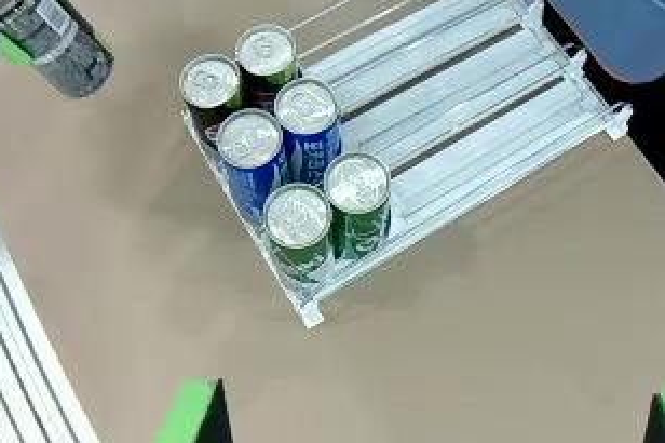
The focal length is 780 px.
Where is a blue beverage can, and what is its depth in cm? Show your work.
Position in the image: (249, 135)
Endpoints: (226, 171), (286, 163)
Apparent size = sqrt((286 - 226)^2 + (171 - 163)^2) = 61 px
Real size: about 4.8 cm
Distance = focal length * real size / apparent size = 780 * 4.8 / 61 = 61.4 cm
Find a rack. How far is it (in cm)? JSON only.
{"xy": [452, 83], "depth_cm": 78.8}
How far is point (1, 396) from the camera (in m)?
0.757
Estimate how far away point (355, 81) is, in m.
0.780
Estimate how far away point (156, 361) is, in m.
0.662
